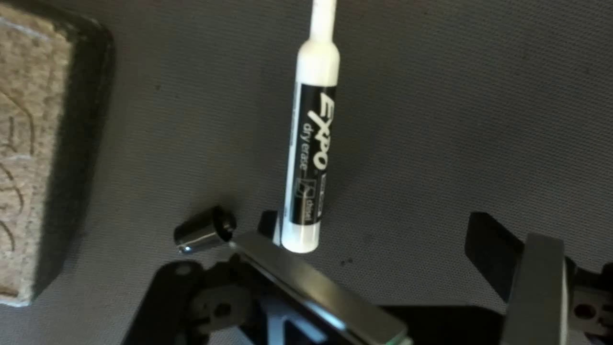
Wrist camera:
Prompt: Given the location of the black label located at 316,107, what camera-frame translation (left/right, up/down, forward/back) would bring the white dry-erase pen located at 318,63 to it? No need to be exact.
Response: 1 mm left, 16 mm down and 5 mm forward

Prompt: Is the black label located at 316,107 too broad to fit between fingers with a 31 mm opening?
A: Yes B: No
Response: B

